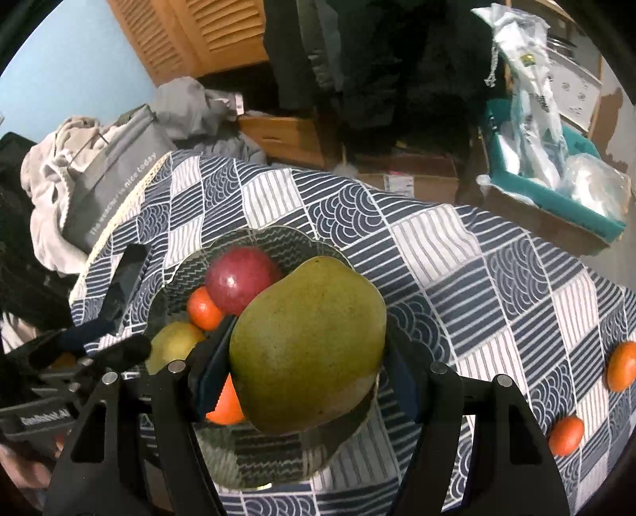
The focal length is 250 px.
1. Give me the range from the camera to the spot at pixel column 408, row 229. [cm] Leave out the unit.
22.2
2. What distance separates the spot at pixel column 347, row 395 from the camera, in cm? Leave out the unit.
8.6
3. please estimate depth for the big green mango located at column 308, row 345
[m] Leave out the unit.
0.082
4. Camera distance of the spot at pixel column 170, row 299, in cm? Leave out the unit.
25.4
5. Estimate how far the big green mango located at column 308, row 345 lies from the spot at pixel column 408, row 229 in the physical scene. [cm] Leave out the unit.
18.0
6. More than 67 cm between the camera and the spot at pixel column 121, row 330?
No
